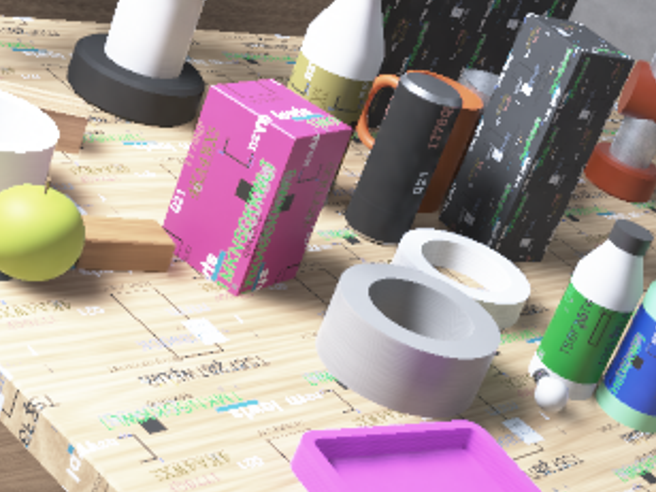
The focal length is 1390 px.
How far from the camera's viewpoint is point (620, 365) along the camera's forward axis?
3.269ft

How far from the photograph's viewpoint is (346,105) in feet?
3.611

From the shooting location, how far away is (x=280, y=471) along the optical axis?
80.5 cm

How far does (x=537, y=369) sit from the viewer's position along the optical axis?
0.993m

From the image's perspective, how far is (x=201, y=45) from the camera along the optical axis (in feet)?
4.576

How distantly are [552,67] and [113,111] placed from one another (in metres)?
0.354

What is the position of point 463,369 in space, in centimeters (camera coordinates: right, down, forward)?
(8.7, 8.0, 90.3)

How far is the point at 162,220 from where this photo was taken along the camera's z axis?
1.035 m

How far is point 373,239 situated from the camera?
112.1 cm

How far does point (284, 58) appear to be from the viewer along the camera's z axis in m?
1.452

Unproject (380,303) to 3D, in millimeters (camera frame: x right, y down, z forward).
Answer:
(36, 40, 974)

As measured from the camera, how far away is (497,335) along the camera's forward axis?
94.4 centimetres

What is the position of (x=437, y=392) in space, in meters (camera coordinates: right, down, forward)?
(0.071, 0.095, 0.905)
